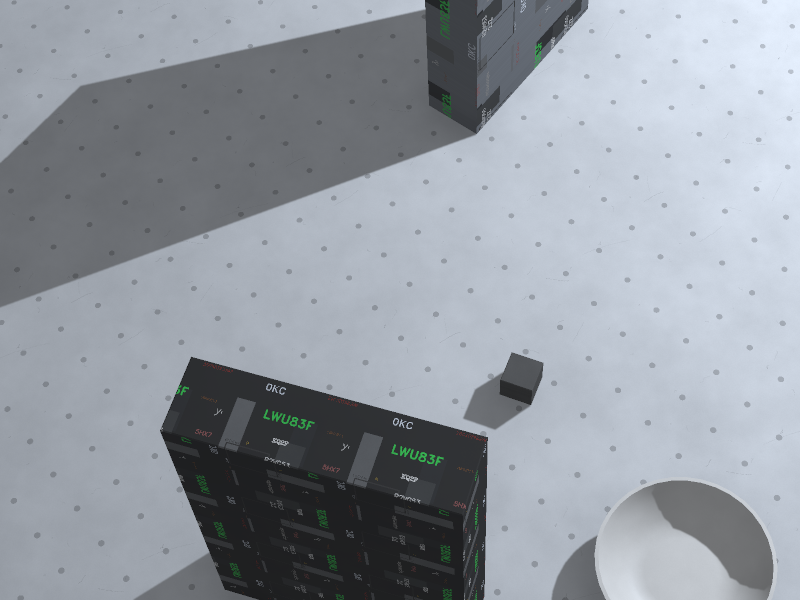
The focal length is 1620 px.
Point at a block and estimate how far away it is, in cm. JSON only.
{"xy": [521, 378], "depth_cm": 134.8}
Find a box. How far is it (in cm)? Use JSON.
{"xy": [327, 492], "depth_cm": 103.0}
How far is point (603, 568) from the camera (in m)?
1.268
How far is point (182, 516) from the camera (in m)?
1.330
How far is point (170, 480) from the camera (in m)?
1.346
